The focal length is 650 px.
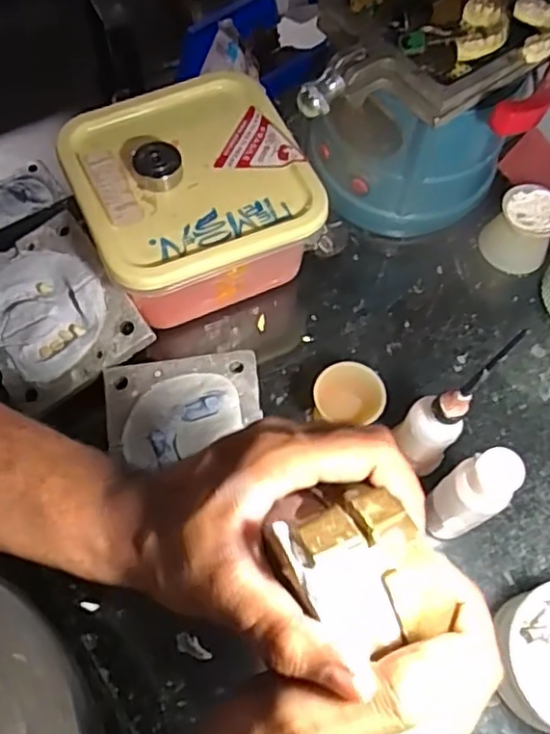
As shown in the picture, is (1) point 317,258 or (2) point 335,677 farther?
(1) point 317,258

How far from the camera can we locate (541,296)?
1.904ft

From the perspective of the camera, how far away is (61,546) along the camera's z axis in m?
0.282

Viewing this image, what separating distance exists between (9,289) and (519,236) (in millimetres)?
429

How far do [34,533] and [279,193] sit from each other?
31.7 centimetres

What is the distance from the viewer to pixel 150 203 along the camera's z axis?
494mm

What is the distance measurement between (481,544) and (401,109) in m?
0.333

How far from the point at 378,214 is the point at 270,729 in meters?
0.441

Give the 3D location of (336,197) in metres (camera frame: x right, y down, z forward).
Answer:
(0.055, -0.150, 0.576)

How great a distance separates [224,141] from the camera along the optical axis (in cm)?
51.8

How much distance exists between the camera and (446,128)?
0.491m

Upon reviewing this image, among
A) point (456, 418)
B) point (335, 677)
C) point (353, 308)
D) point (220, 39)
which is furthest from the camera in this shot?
point (220, 39)

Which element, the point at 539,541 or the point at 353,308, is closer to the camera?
the point at 539,541

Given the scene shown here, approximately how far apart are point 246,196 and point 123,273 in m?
0.112

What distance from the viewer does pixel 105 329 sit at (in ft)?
1.618

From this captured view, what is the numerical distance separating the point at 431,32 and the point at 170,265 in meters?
0.260

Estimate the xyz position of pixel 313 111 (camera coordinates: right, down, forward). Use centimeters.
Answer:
(2.7, -18.2, 46.3)

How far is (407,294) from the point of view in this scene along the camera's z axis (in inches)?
22.82

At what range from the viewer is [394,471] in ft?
0.869

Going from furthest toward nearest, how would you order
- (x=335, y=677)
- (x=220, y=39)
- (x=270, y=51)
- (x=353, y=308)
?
(x=270, y=51)
(x=220, y=39)
(x=353, y=308)
(x=335, y=677)

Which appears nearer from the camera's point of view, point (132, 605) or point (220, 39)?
point (132, 605)

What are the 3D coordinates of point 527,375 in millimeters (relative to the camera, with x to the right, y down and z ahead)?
(215, 7, 554)

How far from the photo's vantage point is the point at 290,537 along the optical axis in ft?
0.785
